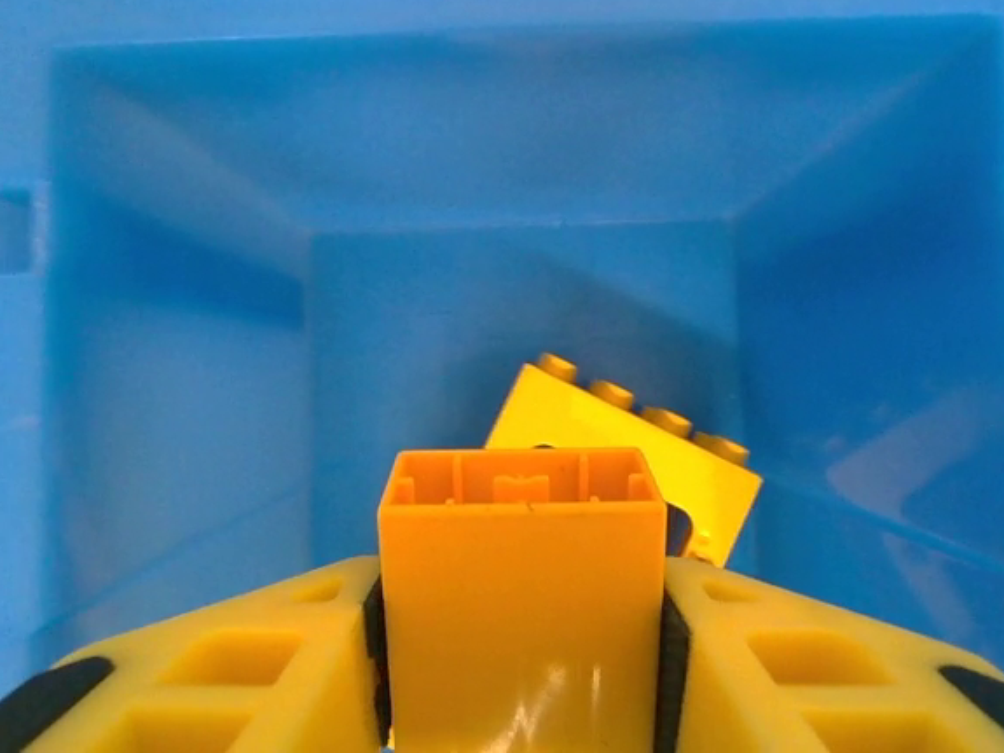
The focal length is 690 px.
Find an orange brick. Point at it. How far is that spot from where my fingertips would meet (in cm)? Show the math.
Where the fingertips would meet: at (520, 589), depth ~ 9.4 cm
Orange brick: at (521, 561), depth ~ 7.7 cm
Ahead = object depth - fingertip depth = 7.7 - 9.4 = -1.7 cm
Right of the fingertips ~ 0.0 cm
Down from the fingertips ~ -0.9 cm
Total distance = sqrt(ahead**2 + right**2 + down**2) = sqrt((-1.7)**2 + 0.0**2 + (-0.9)**2) = 1.9 cm
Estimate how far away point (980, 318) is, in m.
0.101
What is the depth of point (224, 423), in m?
0.141
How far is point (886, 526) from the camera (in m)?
0.131
